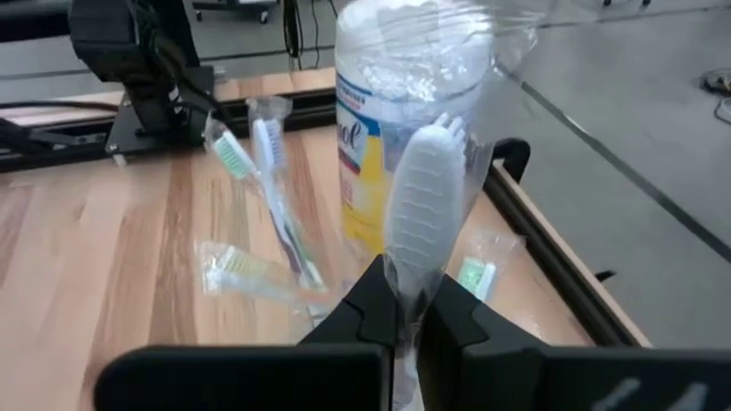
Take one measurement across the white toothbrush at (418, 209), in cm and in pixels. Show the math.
Actual span ≈ 1.6 cm
Edge pixels: (389, 203), (461, 219)
Span in the image = √((461 - 389)² + (219 - 203)²) = 74 px
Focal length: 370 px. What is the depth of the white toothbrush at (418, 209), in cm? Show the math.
Depth = focal length × actual span / span in the image = 370 × 1.6 / 74 = 8.0 cm
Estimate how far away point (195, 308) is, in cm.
32.6
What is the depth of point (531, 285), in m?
0.35
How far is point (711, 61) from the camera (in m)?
2.75
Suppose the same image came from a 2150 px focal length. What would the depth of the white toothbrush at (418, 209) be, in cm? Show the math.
Depth = focal length × actual span / span in the image = 2150 × 1.6 / 74 = 46.5 cm
